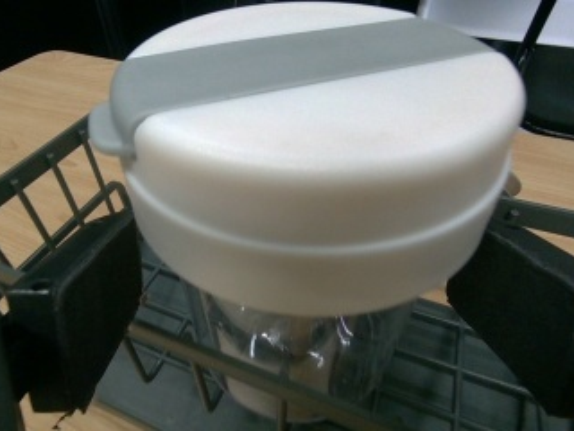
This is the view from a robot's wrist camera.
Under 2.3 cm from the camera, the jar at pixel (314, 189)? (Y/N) N
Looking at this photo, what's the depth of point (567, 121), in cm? approx. 72.3 cm
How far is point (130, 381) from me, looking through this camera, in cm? approx. 17.3 cm
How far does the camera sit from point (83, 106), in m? approx. 0.390 m
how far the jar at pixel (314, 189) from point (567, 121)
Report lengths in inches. approx. 33.4 in
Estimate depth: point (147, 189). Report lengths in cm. approx. 5.9 cm
